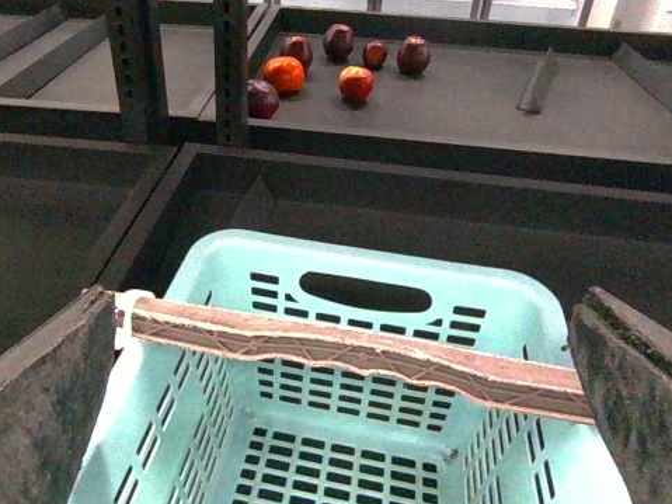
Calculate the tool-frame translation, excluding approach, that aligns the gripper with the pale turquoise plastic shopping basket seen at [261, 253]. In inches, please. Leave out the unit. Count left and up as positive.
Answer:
(+1.3, -8.5)
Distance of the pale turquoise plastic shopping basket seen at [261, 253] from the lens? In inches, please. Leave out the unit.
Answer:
18.6
